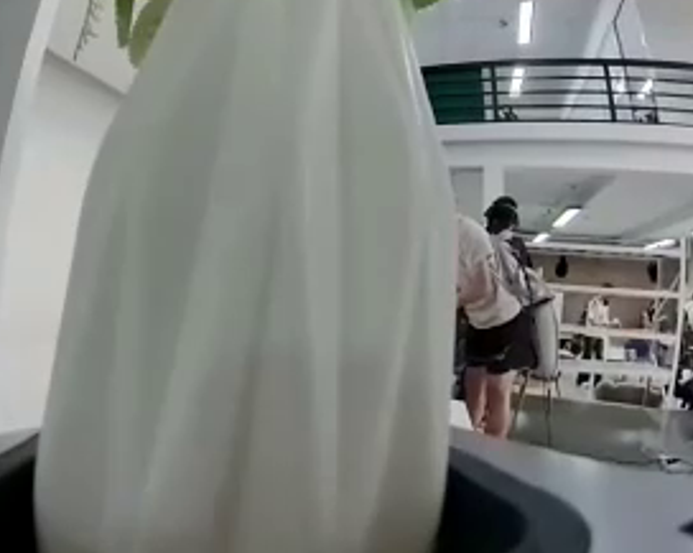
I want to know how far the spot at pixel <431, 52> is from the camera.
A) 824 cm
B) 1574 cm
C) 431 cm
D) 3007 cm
C
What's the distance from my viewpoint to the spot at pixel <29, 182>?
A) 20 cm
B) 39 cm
B
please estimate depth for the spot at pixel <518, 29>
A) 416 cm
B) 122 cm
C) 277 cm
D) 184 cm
A
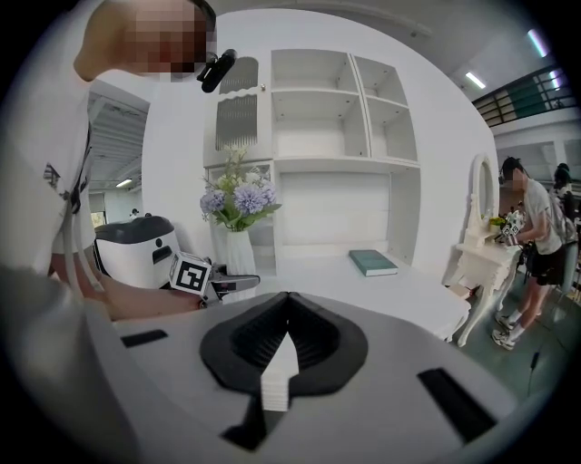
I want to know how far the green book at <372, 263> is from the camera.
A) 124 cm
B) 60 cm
B
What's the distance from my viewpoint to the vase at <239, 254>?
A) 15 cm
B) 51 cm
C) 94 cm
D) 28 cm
D
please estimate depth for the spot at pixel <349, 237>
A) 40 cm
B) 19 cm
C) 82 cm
C
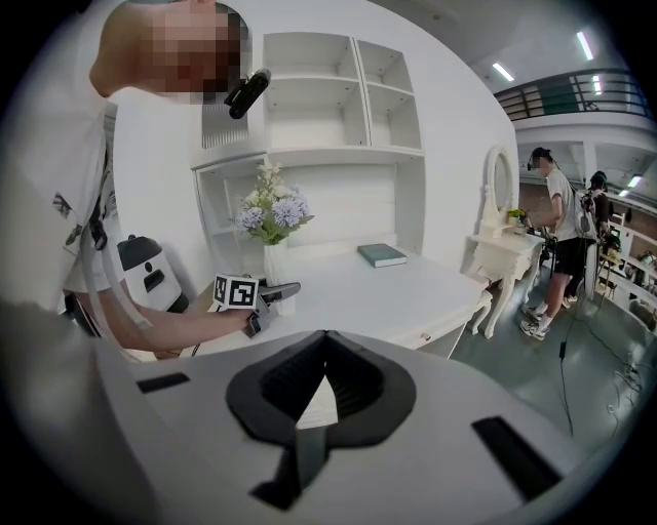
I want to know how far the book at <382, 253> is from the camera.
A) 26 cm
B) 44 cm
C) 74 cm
C
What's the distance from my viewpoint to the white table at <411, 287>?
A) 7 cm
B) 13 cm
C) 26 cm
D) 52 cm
D
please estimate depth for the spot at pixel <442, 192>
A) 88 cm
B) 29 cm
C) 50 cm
A
